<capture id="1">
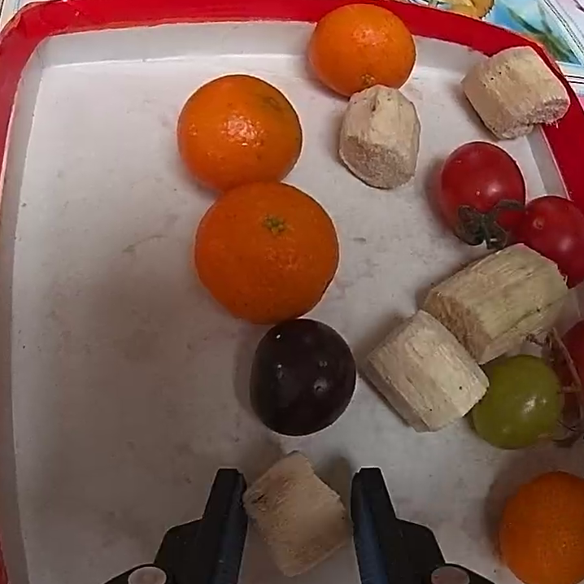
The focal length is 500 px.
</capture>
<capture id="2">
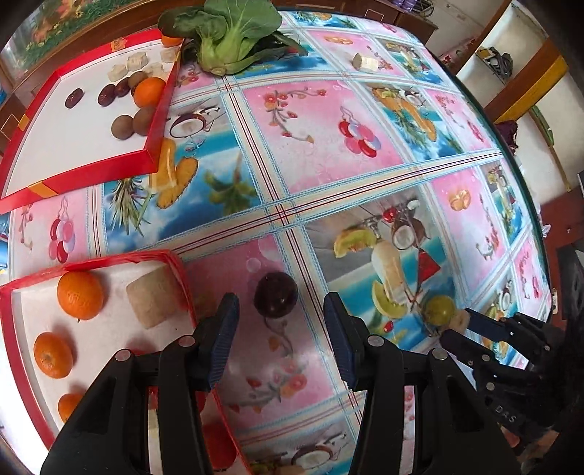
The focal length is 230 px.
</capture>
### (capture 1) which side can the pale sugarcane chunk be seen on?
right

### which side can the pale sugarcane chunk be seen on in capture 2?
left

